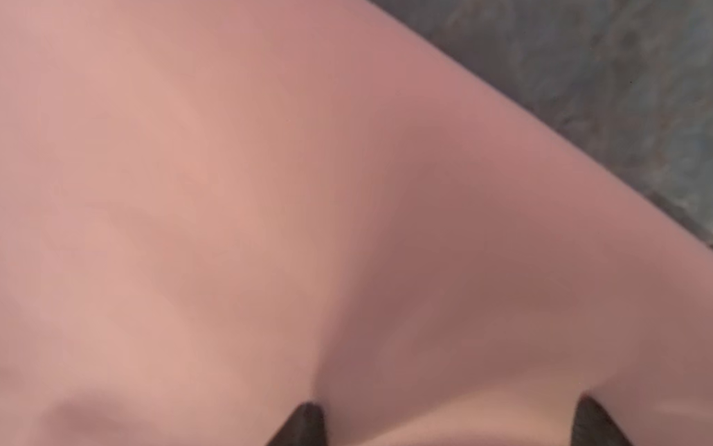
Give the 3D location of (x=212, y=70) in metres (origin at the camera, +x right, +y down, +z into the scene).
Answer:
(-0.025, -0.026, 0.086)

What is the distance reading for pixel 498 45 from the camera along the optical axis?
0.241 feet

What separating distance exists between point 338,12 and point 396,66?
1.3cm

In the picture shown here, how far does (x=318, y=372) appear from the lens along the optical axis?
4.15 inches

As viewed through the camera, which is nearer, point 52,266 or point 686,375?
point 686,375

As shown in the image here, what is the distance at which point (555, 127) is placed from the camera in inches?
2.99

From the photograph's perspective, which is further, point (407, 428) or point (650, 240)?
point (407, 428)

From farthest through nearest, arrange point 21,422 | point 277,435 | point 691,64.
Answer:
point 21,422, point 277,435, point 691,64

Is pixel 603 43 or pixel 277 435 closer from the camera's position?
pixel 603 43

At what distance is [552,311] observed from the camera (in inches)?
3.37

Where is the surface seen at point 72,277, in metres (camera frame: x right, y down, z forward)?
(-0.055, 0.009, 0.108)

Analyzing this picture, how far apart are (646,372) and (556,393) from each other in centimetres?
1.8

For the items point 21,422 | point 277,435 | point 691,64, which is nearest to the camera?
point 691,64

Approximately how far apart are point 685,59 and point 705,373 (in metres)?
0.056

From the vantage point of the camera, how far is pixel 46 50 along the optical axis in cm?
8.9

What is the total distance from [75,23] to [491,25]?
2.77 inches

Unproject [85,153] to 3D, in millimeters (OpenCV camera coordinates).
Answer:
(-48, -13, 95)

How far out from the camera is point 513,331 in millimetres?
89

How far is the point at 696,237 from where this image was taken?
0.075 m

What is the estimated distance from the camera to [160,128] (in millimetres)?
91

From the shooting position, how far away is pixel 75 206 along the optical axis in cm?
10.0

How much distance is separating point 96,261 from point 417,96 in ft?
0.234
